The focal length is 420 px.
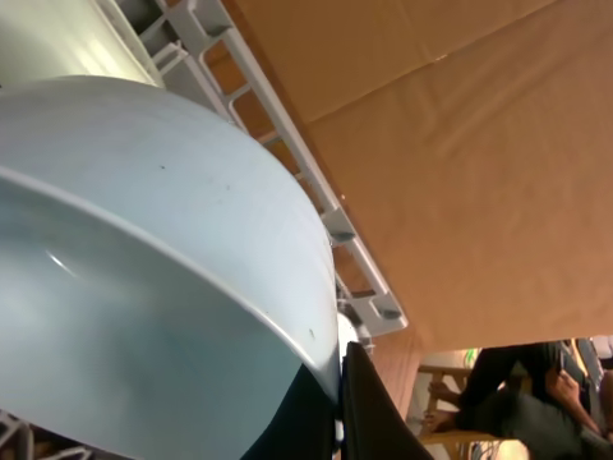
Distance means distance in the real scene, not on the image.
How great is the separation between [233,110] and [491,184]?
0.310 metres

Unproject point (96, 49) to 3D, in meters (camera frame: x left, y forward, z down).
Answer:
(0.095, 0.190, -0.082)

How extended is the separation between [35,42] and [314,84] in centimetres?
35.8

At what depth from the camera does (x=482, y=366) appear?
5.849 ft

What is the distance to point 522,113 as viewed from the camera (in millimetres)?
418

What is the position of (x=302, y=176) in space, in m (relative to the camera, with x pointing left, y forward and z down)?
(0.003, 0.343, -0.044)

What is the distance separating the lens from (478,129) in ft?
1.459

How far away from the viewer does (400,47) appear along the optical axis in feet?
1.431

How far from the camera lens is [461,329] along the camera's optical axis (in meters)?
0.601

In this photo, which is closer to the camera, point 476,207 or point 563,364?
point 476,207

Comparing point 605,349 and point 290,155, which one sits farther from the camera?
point 605,349

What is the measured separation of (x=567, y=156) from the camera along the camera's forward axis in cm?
42.0

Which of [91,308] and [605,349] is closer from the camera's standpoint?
[91,308]

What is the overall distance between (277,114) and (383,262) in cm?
33.4

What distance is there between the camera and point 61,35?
18.1 cm

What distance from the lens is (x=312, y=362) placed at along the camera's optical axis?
7.2 cm

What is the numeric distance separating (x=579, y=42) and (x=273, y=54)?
0.322 metres
